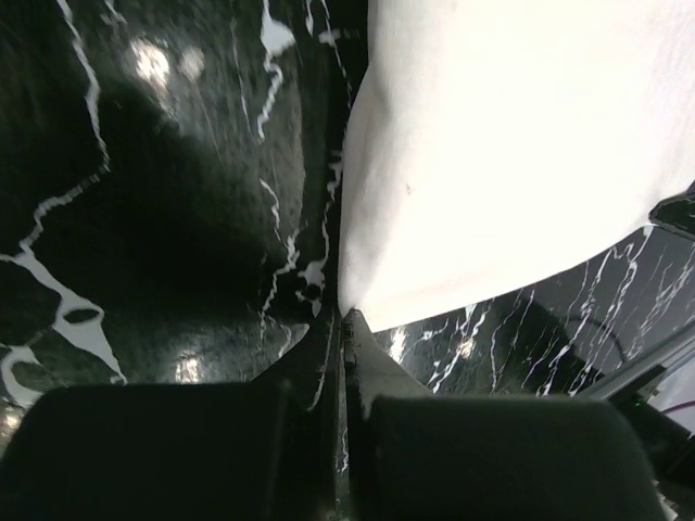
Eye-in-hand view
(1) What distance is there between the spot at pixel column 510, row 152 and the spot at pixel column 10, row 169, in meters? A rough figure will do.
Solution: Close to 0.15m.
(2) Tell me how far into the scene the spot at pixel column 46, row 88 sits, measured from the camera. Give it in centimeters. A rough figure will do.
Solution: 8cm.
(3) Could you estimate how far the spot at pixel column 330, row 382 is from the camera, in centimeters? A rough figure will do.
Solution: It's about 8cm away.
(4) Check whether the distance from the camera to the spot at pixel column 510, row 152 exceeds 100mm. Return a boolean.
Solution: true
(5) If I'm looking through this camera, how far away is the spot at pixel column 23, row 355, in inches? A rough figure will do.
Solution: 4in.
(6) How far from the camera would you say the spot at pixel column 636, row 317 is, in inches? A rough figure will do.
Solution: That's 15in.
